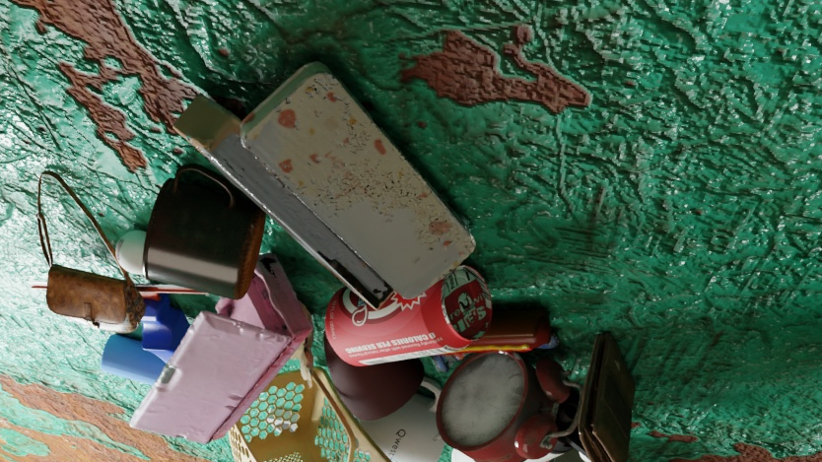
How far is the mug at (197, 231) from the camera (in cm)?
72.4
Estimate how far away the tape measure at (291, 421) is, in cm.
122.4
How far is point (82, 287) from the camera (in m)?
0.825
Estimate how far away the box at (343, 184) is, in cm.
65.9
